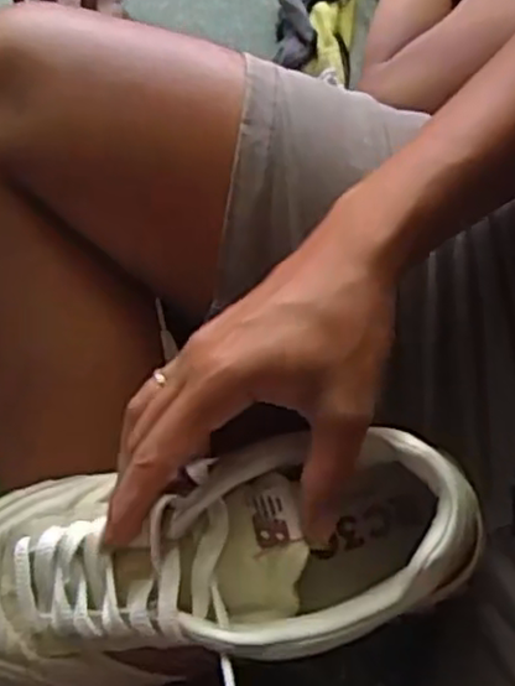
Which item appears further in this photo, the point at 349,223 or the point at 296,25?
the point at 296,25

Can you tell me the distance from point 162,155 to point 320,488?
0.197m

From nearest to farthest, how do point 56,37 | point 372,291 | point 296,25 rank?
1. point 372,291
2. point 56,37
3. point 296,25

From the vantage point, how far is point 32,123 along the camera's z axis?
1.400ft

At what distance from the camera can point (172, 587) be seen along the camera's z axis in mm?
368

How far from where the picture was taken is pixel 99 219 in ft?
1.464

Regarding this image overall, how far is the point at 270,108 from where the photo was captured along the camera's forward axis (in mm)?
434

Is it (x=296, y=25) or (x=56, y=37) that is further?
(x=296, y=25)

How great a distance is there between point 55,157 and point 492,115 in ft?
0.749

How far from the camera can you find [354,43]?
847 mm

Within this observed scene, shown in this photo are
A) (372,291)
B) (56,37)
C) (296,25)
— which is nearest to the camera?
(372,291)

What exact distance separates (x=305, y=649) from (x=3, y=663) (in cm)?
15.4

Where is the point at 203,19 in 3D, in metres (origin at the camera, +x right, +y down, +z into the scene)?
(-0.062, -0.369, 0.890)

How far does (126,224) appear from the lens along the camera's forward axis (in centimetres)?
44.8

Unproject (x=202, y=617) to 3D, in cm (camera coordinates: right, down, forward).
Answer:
(-2.3, 11.5, 36.1)

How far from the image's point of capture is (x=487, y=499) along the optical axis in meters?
0.440

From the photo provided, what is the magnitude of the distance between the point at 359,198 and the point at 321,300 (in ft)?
0.199

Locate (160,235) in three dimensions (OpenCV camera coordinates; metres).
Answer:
(-0.054, -0.061, 0.450)

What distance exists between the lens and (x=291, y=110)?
0.438 meters

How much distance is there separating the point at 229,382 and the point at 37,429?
0.518ft

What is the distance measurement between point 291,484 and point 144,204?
0.571 feet

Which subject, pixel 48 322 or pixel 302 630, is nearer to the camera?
pixel 302 630

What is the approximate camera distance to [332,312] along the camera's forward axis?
1.152 feet
